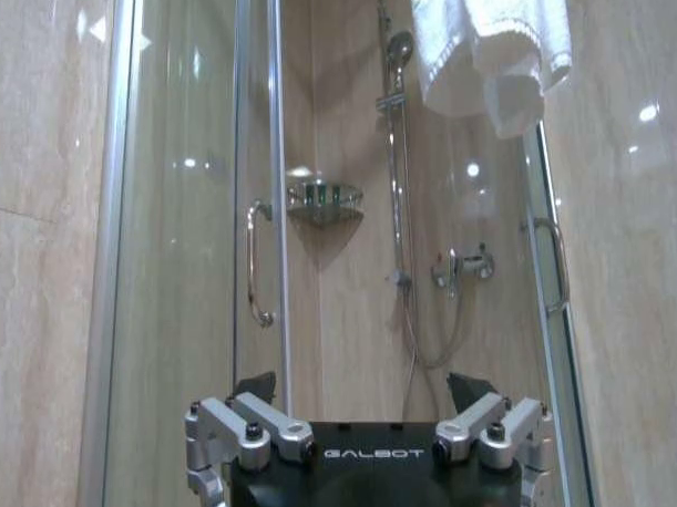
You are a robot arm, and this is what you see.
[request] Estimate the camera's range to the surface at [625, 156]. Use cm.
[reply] Around 103.2 centimetres.
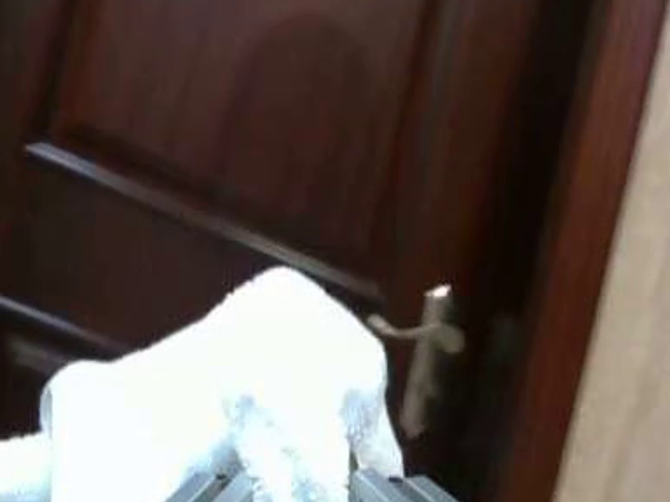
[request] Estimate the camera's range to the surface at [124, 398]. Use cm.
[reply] Around 18.0 centimetres.
